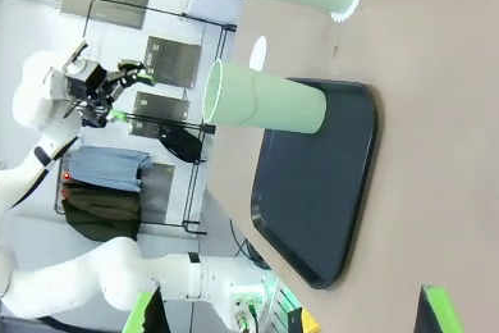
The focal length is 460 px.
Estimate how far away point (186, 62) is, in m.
4.251
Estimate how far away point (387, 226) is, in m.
0.479
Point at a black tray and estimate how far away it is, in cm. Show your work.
Position in the image: (310, 178)
Opposite edges: (292, 265), (332, 81)
Size in the image = √((332 - 292)² + (265 - 81)²) = 188 px
Real size ≈ 26.2 cm
Depth = focal length × real size / size in the image = 460 × 26.2 / 188 = 64.1 cm
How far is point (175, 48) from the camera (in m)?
4.186
